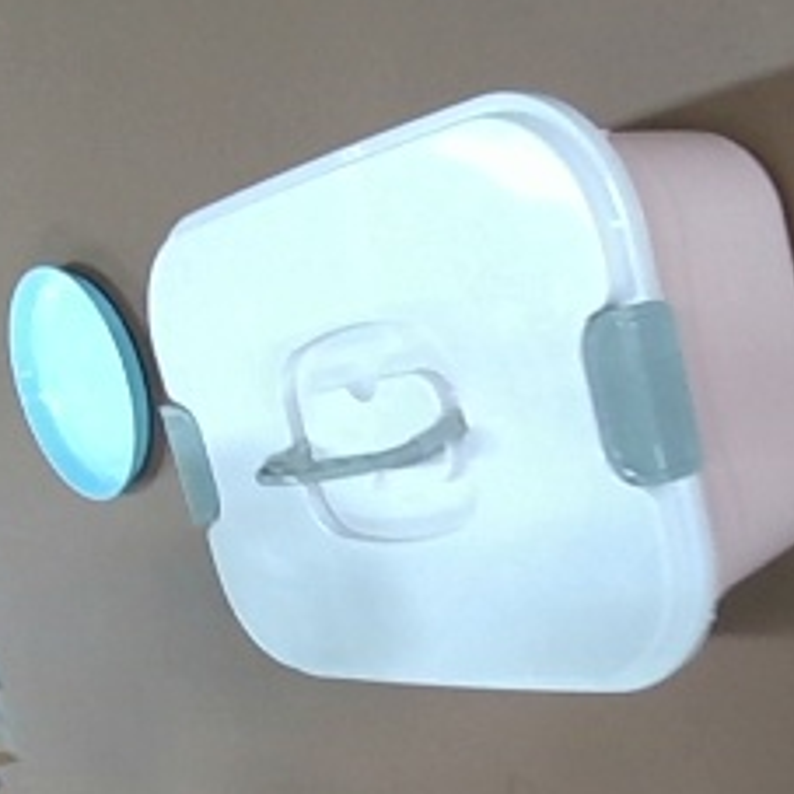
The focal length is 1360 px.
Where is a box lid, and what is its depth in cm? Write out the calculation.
Position in the image: (417, 344)
Opposite edges: (352, 147), (511, 687)
Span in the image = √((511 − 352)² + (687 − 147)²) = 563 px
True span ≈ 23.6 cm
Distance from the camera = focal length × true span ÷ span in the image = 1360 × 23.6 ÷ 563 = 57.0 cm
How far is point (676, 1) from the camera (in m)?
0.61
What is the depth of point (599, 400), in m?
0.50
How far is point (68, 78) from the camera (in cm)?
97.0
